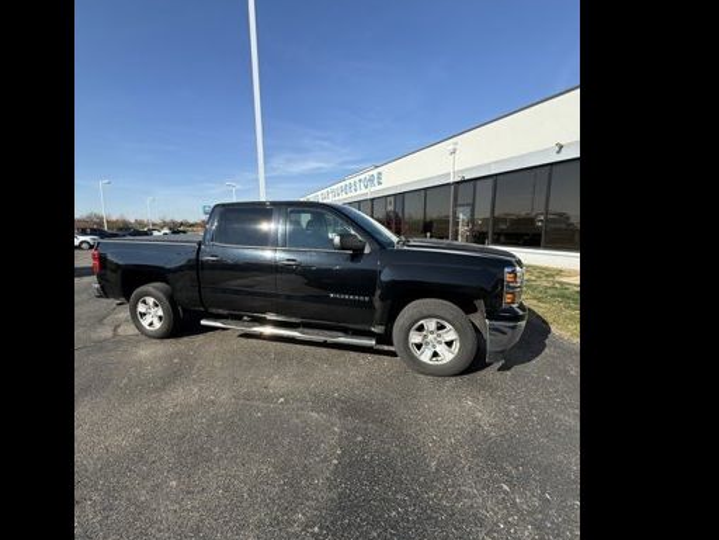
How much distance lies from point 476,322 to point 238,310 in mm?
2931

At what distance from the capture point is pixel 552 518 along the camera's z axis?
84.7 inches

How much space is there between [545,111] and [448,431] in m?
12.4

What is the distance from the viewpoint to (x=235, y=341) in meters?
4.71

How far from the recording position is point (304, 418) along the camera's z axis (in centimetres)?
299

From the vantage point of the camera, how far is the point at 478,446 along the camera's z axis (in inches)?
109

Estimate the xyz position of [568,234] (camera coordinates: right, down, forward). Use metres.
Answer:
(6.63, -1.16, 11.90)

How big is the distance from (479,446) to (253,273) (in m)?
3.04

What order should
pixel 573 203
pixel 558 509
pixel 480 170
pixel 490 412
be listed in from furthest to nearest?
pixel 480 170 > pixel 573 203 > pixel 490 412 > pixel 558 509

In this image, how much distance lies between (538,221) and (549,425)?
1102 centimetres

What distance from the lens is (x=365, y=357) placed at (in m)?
4.27

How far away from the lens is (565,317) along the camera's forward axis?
5999 mm

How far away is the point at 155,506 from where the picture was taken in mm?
2016

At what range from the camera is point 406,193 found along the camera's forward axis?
19.4 m

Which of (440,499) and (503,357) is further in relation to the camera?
(503,357)

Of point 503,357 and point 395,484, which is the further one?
point 503,357

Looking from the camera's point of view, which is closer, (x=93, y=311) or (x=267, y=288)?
(x=267, y=288)

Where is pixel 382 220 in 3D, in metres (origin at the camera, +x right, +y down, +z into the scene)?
(1.36, -3.08, 21.77)

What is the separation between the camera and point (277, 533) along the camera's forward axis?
6.24 ft

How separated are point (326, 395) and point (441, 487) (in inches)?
52.8

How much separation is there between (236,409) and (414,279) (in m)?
2.22

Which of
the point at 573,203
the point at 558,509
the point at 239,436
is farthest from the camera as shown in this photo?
the point at 573,203

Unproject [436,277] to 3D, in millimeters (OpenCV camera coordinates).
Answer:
(814, 82, 3889)
